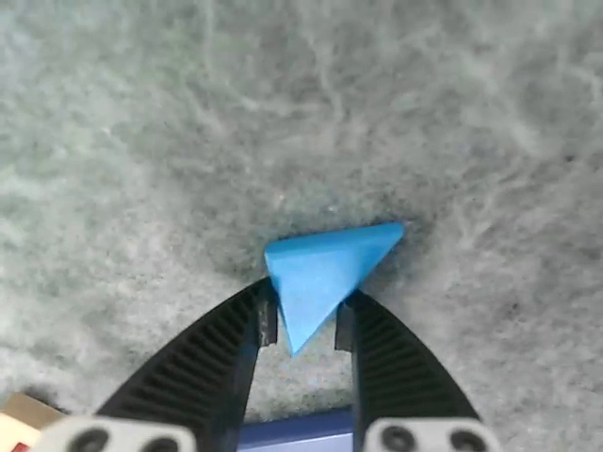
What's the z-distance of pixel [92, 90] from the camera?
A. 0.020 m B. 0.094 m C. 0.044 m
B
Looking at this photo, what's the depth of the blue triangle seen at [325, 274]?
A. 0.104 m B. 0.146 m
A
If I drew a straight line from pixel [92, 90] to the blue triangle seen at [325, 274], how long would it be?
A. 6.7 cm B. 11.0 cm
A
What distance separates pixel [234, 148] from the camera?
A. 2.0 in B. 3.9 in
B
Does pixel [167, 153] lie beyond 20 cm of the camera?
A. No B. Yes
A
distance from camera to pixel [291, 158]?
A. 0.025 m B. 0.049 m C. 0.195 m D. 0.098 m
D
